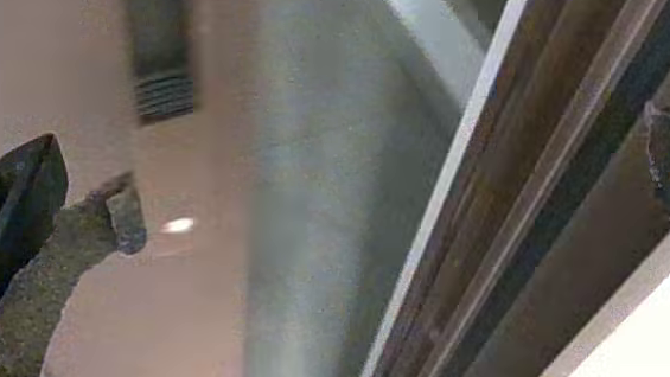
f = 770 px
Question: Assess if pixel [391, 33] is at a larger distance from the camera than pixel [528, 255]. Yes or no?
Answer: yes

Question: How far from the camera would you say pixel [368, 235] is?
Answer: 1.32 m

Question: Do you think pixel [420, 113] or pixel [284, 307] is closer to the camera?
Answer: pixel [284, 307]

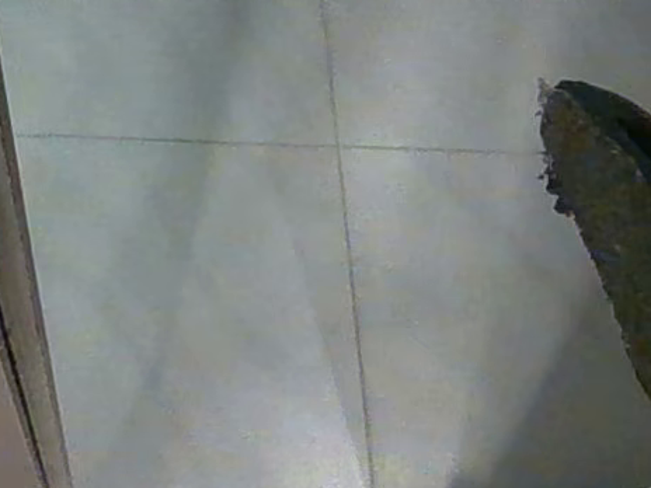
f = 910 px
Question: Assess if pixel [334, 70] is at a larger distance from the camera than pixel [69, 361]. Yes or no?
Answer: yes

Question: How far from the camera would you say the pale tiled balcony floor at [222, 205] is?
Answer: 1.26 m

